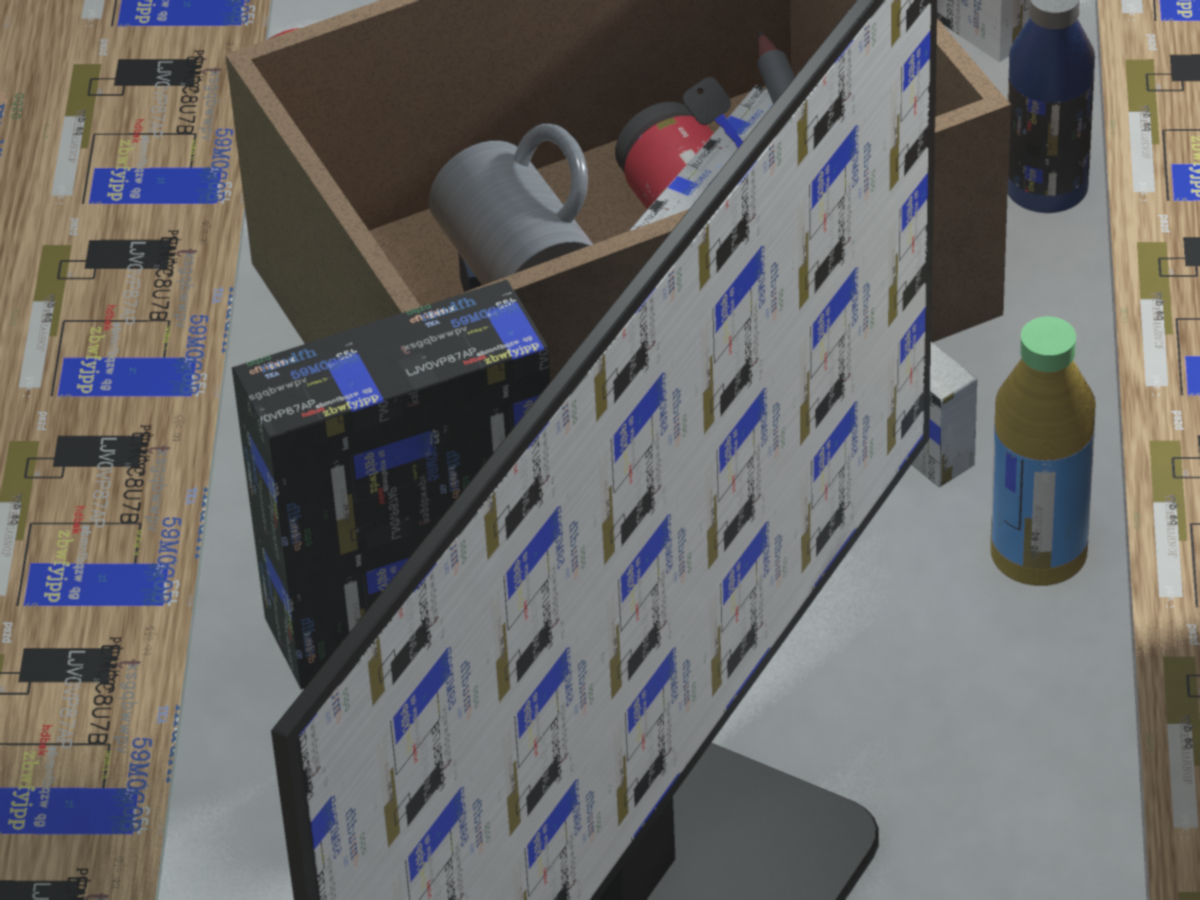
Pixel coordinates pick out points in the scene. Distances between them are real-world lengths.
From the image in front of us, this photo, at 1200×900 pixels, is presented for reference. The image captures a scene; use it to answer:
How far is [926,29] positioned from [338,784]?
56.6 cm

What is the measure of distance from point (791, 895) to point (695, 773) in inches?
3.93

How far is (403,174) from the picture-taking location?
2870 mm

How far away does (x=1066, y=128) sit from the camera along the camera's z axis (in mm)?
2831

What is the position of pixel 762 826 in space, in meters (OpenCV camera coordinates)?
(0.088, 0.204, 2.540)

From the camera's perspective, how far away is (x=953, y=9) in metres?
2.986

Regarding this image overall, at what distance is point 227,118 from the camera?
3.979 metres

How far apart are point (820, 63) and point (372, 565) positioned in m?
0.455

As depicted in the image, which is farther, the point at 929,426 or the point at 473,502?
the point at 929,426

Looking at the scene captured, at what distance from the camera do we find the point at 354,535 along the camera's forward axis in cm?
256.5

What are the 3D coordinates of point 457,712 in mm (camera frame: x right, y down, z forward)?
(-66, 121, 2160)

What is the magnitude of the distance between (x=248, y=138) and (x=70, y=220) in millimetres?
1148

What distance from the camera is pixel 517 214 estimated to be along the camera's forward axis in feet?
9.003

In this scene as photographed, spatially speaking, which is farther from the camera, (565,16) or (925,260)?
(565,16)

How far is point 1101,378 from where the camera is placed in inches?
109.46

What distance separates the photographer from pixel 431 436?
2536 mm

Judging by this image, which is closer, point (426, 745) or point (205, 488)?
point (426, 745)
